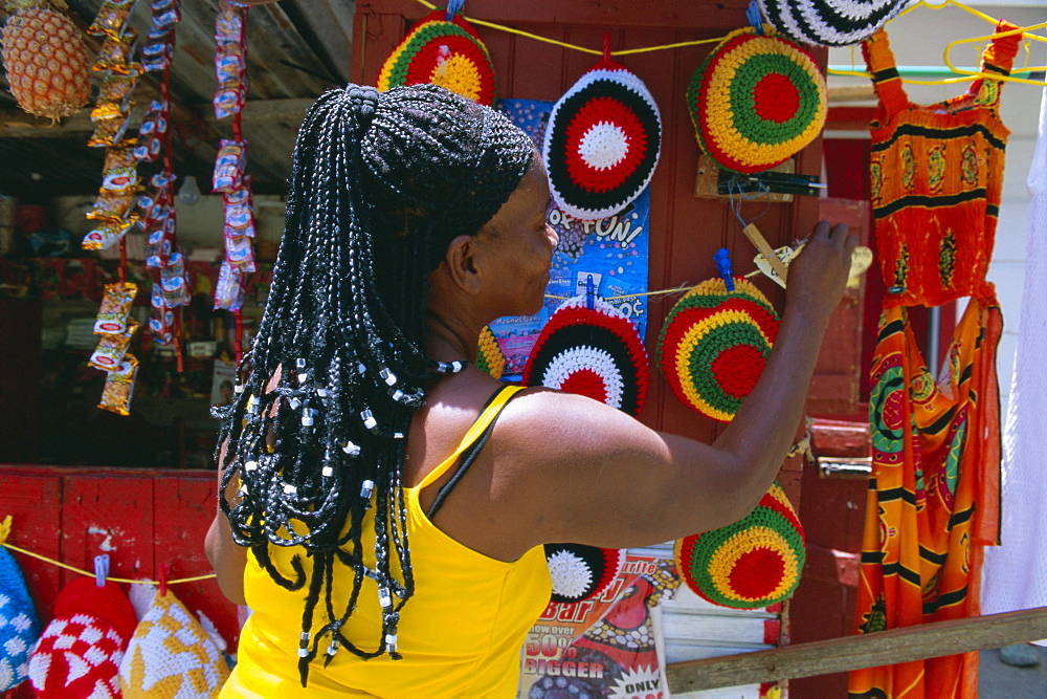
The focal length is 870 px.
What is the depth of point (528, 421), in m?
0.793
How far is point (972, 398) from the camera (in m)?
1.325
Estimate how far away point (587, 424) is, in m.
0.795
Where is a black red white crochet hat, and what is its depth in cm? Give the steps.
Location: (601, 143)
Edges: (584, 218), (605, 40)
Size in the image = √((605 − 584)² + (218 − 40)²) = 179 px
Real size ≈ 25.0 cm
Distance from the camera = focal length × real size ÷ size in the image = 870 × 25.0 ÷ 179 = 121.5 cm
